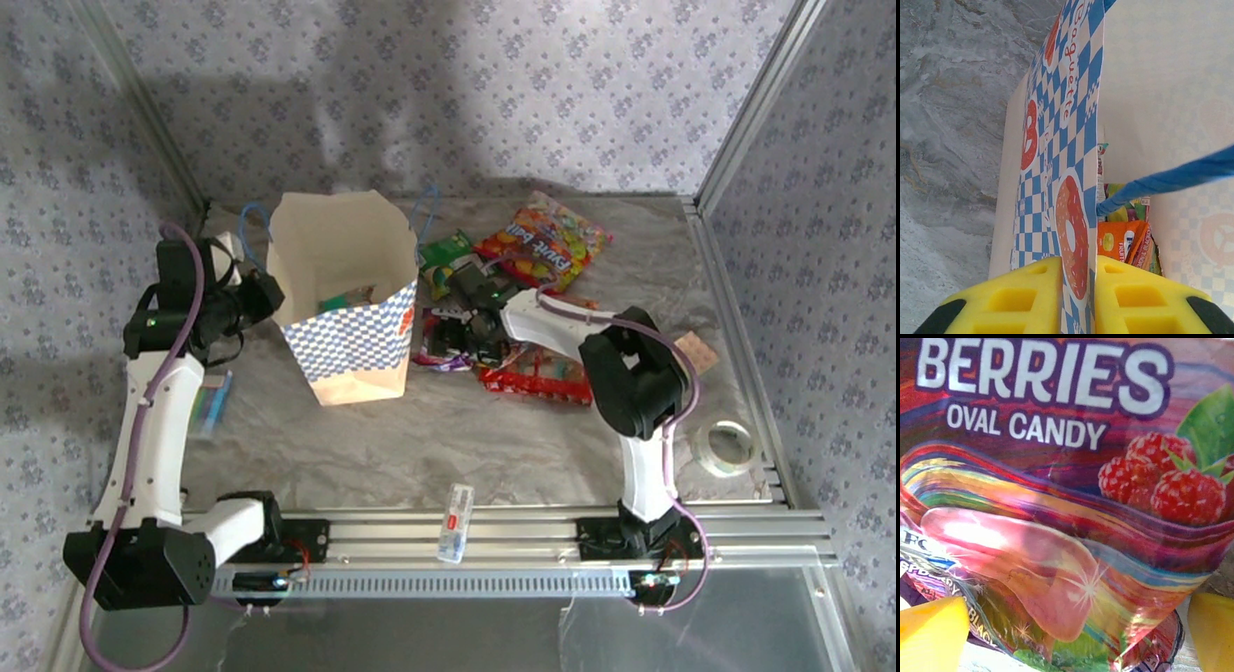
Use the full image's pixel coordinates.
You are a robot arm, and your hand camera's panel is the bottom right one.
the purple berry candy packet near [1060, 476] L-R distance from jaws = Left: 0.4 centimetres
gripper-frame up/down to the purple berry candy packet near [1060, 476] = Up: 5.4 centimetres
